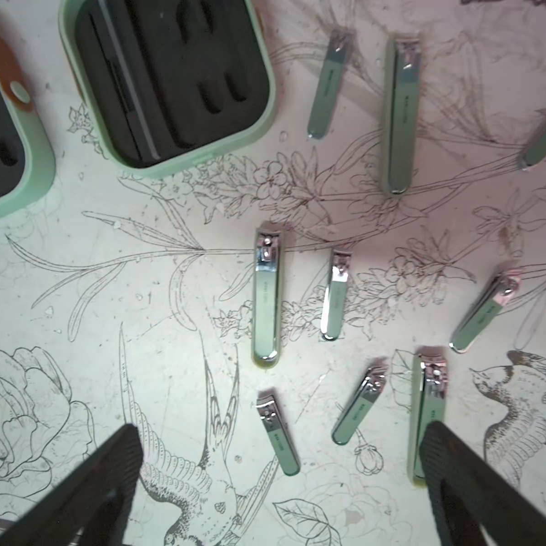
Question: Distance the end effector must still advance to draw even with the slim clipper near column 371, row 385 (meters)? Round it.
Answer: 0.08 m

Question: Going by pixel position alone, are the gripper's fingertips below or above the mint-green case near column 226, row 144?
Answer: below

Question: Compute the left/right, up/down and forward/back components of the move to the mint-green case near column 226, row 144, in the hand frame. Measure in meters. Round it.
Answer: left 0.03 m, up 0.07 m, forward 0.13 m

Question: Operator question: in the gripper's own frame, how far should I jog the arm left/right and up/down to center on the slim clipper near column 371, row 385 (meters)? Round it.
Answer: right 0.06 m, down 0.06 m

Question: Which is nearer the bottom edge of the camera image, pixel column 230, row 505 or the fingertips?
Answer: pixel column 230, row 505

